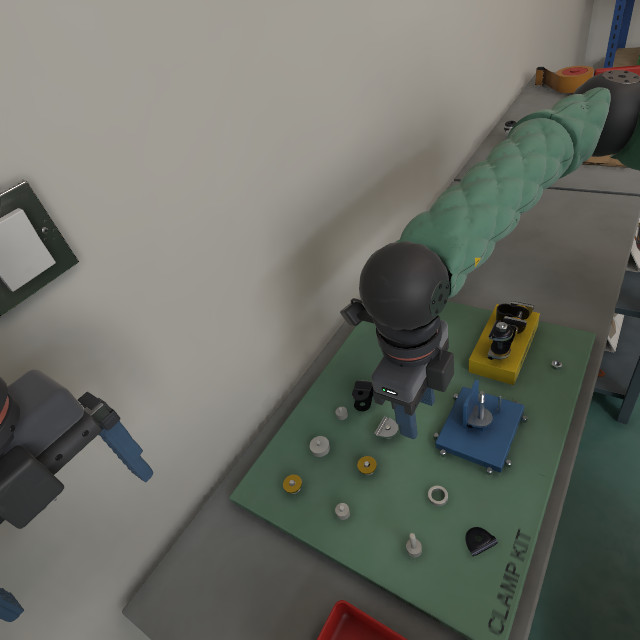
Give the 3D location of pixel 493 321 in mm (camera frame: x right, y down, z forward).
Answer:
(287, 2, 774)

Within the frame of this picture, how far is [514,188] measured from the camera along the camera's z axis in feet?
1.694

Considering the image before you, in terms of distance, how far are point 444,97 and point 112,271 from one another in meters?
0.937

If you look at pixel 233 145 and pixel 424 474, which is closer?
pixel 233 145

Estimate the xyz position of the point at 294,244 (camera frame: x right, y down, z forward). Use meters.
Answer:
(-0.041, -0.121, 0.746)

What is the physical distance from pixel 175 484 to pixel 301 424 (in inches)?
7.94

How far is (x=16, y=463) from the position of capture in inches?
10.55

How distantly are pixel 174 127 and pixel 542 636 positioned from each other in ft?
4.444

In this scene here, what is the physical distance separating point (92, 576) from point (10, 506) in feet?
1.217

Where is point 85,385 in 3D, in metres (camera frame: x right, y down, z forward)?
(-0.248, 0.069, 0.494)

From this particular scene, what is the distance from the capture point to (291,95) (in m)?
0.658

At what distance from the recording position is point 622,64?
7.715 ft

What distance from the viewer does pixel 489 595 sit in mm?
513

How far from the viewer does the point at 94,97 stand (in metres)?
0.432

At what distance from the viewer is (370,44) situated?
794 millimetres

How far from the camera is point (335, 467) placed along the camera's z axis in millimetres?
665

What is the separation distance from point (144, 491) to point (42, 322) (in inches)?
10.71

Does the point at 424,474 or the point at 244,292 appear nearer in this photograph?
the point at 424,474

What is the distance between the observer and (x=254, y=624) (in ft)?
1.805

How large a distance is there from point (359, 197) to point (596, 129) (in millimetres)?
395

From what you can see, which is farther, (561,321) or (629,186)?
(629,186)

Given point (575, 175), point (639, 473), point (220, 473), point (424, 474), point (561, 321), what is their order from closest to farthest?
1. point (424, 474)
2. point (220, 473)
3. point (561, 321)
4. point (575, 175)
5. point (639, 473)

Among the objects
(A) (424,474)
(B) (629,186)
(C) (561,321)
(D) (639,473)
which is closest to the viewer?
(A) (424,474)
